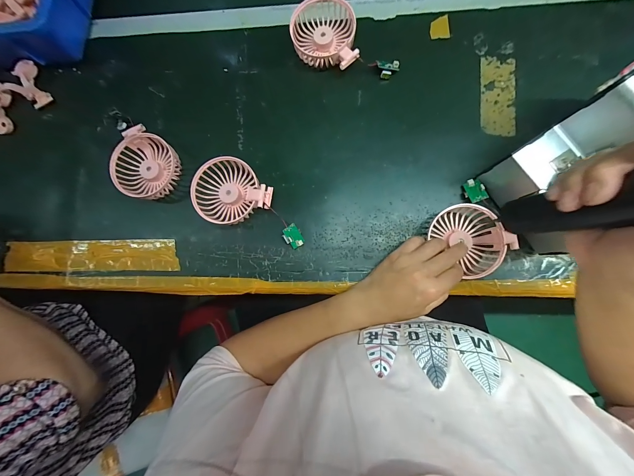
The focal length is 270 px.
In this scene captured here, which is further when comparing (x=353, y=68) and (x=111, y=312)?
(x=111, y=312)

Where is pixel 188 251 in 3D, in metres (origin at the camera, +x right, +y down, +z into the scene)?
(-0.184, 0.020, 0.380)

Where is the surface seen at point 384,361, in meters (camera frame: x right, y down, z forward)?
(0.064, 0.117, 0.253)

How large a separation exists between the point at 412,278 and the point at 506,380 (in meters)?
0.12

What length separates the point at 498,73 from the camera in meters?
0.36

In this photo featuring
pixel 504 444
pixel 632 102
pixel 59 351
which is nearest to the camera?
pixel 504 444

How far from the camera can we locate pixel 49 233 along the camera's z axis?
16.61 inches

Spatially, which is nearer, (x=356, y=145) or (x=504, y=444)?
(x=504, y=444)

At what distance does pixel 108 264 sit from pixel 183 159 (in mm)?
185

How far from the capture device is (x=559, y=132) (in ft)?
0.89

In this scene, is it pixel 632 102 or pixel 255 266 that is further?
pixel 255 266

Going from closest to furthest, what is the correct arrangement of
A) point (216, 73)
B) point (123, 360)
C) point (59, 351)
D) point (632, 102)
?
point (632, 102) → point (59, 351) → point (216, 73) → point (123, 360)

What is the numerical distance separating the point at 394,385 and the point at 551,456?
0.353 ft

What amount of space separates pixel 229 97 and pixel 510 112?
39.4 cm

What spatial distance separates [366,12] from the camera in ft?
1.29

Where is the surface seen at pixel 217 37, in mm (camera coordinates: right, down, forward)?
(-151, -305, 406)

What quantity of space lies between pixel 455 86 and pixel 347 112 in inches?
5.94

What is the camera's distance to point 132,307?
0.52m

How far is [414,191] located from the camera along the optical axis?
363 mm

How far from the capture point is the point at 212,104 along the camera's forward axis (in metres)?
0.40

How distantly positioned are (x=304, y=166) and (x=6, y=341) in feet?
1.66

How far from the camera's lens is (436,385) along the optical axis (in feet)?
0.76

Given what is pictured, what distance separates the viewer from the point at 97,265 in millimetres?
385
